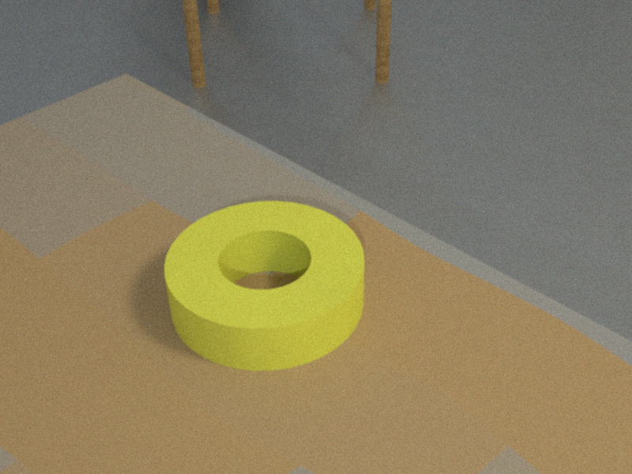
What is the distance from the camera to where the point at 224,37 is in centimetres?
192.8

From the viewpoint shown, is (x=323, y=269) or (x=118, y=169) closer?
(x=323, y=269)

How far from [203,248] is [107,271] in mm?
45

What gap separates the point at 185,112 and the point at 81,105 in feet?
0.174

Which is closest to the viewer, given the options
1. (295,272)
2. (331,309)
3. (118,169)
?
(331,309)

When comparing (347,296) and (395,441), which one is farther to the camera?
(347,296)

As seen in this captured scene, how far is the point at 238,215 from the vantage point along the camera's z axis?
309 millimetres

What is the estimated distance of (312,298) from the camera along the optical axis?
0.893 ft

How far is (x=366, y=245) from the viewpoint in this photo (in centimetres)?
32.4

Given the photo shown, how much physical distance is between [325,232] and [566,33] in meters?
1.768

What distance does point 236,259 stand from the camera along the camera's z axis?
303 millimetres

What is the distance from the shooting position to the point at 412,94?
1.697 meters

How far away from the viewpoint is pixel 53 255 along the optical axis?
323 mm

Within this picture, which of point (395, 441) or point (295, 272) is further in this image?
point (295, 272)

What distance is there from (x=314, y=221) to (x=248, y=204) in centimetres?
2.7

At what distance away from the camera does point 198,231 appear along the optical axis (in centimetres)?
30.2

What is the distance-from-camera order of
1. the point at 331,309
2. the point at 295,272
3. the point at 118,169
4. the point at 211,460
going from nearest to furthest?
the point at 211,460, the point at 331,309, the point at 295,272, the point at 118,169

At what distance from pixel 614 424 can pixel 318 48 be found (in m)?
1.690

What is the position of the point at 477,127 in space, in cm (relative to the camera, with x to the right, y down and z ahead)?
(30.5, -20.7, 158.9)

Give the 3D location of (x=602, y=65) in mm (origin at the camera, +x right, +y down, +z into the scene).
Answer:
(606, -362, 1780)

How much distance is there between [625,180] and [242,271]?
126.7 cm

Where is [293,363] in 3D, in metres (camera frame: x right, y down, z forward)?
(-0.007, 0.041, 0.273)

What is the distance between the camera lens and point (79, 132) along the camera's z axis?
39.5 cm
